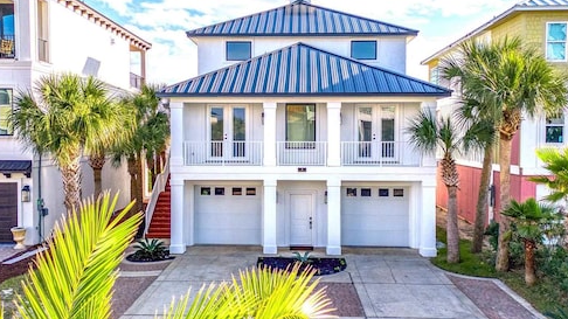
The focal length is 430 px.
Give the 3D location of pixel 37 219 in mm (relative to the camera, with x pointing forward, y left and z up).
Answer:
(16480, 9473, -2291)

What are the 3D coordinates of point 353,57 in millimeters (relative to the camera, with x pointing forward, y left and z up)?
(19610, -3138, 4604)

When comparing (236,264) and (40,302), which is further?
(236,264)

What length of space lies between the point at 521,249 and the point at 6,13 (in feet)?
68.8

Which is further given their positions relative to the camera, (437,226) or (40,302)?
(437,226)

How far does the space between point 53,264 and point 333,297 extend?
9.79 metres

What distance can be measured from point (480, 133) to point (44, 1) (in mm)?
17147

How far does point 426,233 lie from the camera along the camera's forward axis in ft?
51.9

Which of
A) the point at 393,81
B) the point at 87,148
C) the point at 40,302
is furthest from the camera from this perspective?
the point at 393,81

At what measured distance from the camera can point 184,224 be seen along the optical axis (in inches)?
648

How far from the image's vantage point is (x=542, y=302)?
1109 cm

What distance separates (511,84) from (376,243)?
793 cm

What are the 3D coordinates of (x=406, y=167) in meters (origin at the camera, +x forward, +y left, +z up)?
(15.73, -4.39, -0.29)

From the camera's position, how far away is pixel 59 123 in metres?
12.6

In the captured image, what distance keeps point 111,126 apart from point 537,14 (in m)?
15.9

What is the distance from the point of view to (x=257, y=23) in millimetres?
19977

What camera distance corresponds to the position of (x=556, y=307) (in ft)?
34.0

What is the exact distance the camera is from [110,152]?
1756cm

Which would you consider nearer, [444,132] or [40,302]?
[40,302]

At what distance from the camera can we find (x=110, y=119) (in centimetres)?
1346

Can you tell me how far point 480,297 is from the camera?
38.0 feet

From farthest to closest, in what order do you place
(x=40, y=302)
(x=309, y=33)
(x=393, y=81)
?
(x=309, y=33)
(x=393, y=81)
(x=40, y=302)

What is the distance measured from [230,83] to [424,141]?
719 cm
